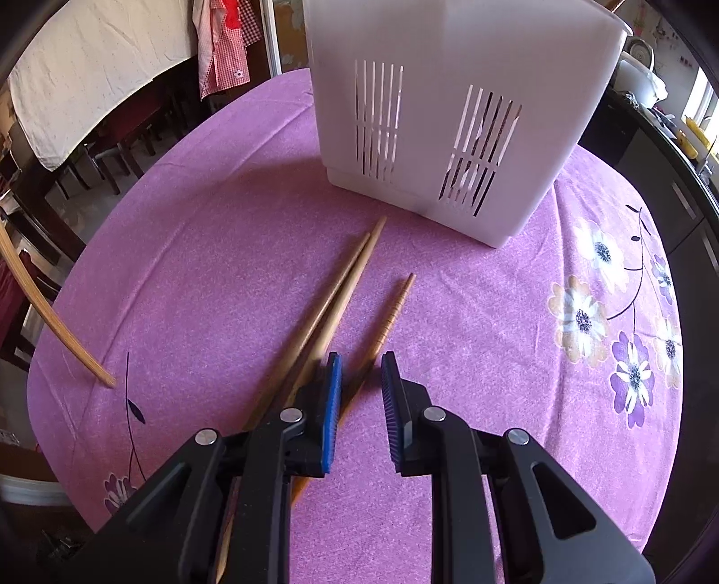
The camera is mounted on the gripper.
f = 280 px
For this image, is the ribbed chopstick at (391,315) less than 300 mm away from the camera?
Yep
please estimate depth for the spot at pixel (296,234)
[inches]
Approximately 6.5 in.
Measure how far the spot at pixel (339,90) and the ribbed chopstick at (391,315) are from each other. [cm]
Straight line: 12.0 cm.
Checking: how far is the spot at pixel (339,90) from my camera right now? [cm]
Maybe 11.2 cm.
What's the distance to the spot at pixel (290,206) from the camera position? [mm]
Estimated at 176 mm.
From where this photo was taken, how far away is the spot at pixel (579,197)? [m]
About 0.194 m.
